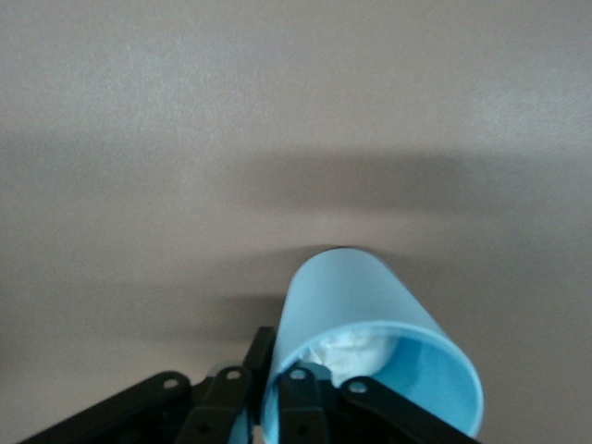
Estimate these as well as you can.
**Based on this photo, what's the distance between the cup at x=351, y=295 and the spot at pixel x=399, y=385?**
Approximately 6.4 cm

**From this vantage point, how far off is the cup at x=351, y=295?**
Approximately 13.8 cm

**Estimate the true distance between the spot at pixel x=370, y=315 and the spot at pixel x=333, y=54.**
Approximately 12.5 cm

**From where the camera is, is the spot at pixel x=315, y=155 the more distant one compared to the spot at pixel x=370, y=315? Reply YES or NO.**
YES

**Say the depth of the spot at pixel x=112, y=136.**
Approximately 18.2 cm

